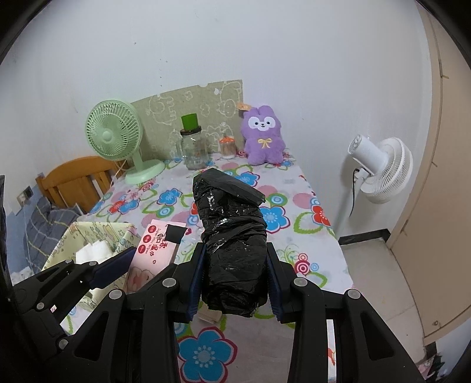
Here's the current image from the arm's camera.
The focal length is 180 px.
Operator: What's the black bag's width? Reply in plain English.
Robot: Width-wise, the black bag comes in at 3.8 cm.
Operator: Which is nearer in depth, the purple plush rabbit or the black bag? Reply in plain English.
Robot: The nearer to the camera, of the purple plush rabbit and the black bag, is the black bag.
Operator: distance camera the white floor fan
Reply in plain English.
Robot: Measured from the camera, the white floor fan is 48.6 cm away.
